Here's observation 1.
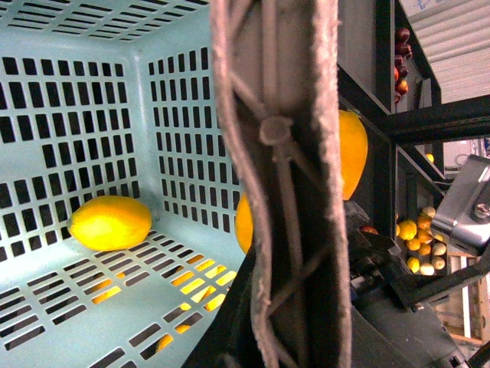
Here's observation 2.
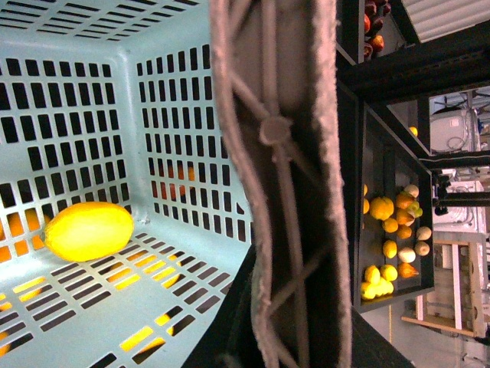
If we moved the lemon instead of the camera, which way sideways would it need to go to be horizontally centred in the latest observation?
right
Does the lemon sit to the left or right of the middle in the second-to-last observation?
left
